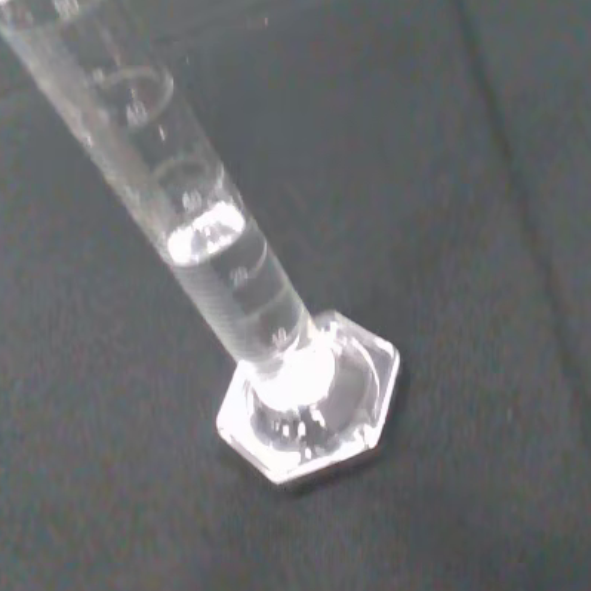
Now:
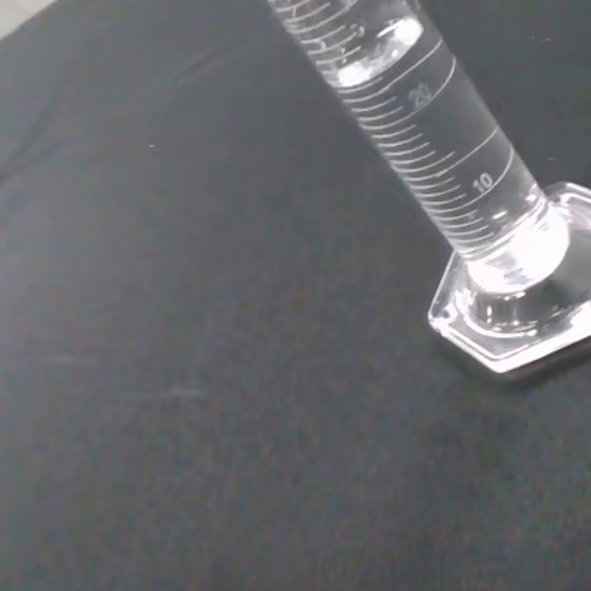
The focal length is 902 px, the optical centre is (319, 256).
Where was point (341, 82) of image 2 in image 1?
[172, 256]
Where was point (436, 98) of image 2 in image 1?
[252, 278]
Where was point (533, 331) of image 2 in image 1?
[306, 446]
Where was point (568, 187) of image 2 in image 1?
[334, 316]
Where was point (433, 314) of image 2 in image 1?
[219, 419]
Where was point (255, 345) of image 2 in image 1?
[42, 430]
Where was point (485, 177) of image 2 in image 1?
[281, 331]
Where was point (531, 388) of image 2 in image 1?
[302, 497]
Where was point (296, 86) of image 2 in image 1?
[76, 151]
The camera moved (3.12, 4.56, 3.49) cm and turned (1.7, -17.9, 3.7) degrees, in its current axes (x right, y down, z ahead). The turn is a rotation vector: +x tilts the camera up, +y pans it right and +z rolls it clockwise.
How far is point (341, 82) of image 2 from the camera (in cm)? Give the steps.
Match in image 1: (172, 256)
Lens distortion: small
Without the rotation = (172, 256) rotated by (-1.7, 17.9, -3.7) degrees = (457, 283)
Shift in y = 283 - 82 = 201 px
Pixels from centre = 283 - 256 = 27 px
Depth = (focal length * move down - pixels from centre * move ahead) / shift = (902 * 4.56 - 27 * 3.49) / 201 = (4113.12 - 94.23) / 201 = 4018.89 / 201 = 20.0 cm
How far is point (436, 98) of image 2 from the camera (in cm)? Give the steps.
Match in image 1: (252, 278)
Lens distortion: small
Without the rotation = (252, 278) rotated by (-1.7, 17.9, -3.7) degrees = (541, 301)
Shift in y = 301 - 98 = 203 px
Pixels from centre = 301 - 256 = 45 px
Depth = (focal length * move down - pixels from centre * move ahead) / shift = (902 * 4.56 - 45 * 3.49) / 203 = (4113.12 - 157.05) / 203 = 3956.07 / 203 = 19.5 cm
